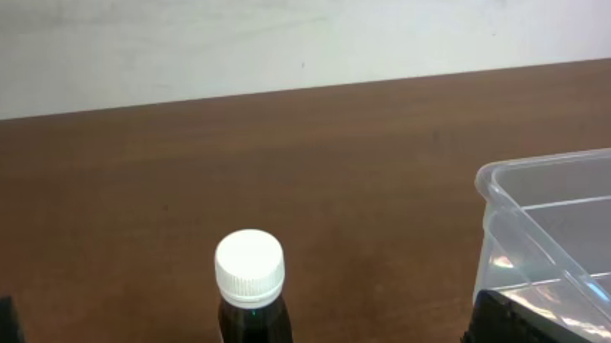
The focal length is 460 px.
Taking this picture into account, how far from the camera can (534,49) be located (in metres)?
0.69

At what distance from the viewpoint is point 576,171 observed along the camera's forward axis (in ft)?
0.97

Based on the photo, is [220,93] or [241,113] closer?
[241,113]

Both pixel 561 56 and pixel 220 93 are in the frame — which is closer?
pixel 220 93

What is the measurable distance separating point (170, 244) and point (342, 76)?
0.37 metres

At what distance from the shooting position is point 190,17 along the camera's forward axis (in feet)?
1.82

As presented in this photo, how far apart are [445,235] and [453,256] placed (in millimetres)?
24

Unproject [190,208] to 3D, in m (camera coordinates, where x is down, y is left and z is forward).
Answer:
(0.033, 0.104, 0.408)

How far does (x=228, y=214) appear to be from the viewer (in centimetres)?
40.3

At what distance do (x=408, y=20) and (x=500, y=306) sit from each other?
1.917 feet

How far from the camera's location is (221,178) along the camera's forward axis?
44.9 centimetres

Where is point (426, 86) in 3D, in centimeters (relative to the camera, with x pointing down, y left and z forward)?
(-11.5, -15.9, 63.9)

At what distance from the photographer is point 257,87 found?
62.3 centimetres

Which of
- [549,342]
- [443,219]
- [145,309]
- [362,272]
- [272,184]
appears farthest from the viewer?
[272,184]

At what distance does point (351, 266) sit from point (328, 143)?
18.9 centimetres

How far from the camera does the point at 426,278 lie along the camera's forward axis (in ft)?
1.13

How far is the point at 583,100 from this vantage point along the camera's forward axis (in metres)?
0.60

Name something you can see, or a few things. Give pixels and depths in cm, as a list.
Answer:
- white cap (249,268): 19.2 cm
